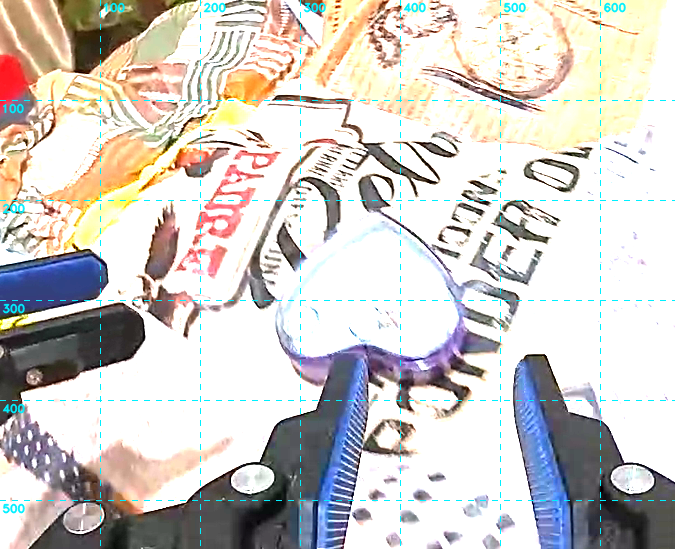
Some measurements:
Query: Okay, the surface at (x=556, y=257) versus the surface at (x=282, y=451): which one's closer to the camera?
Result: The surface at (x=282, y=451)
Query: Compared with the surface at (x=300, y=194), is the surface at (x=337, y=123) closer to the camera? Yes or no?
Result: No
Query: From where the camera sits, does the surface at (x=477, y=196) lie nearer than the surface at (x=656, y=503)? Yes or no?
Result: No
